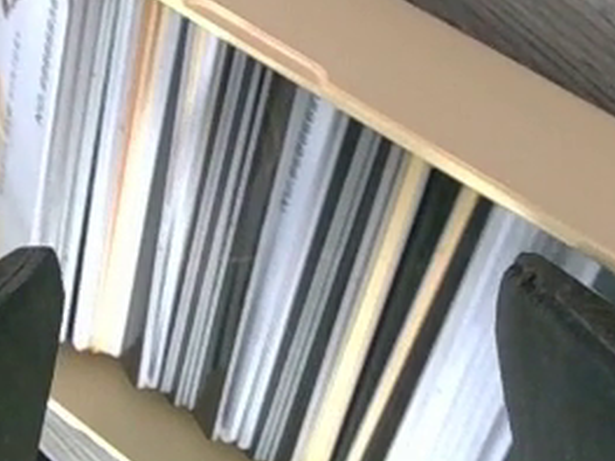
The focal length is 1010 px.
Between point (43,398) and point (192,17), how far is it? (in inches)
2.3

Point (94,15) is how far from the camera? (in inches)
6.6

Along the viewing direction, how far away is point (464,263)? (in inches)
6.3

Which object lies further away from the lens, point (265,111) or point (66,452)?
point (66,452)

Estimate how far from the lens point (192,17) is. (in inches)
5.7

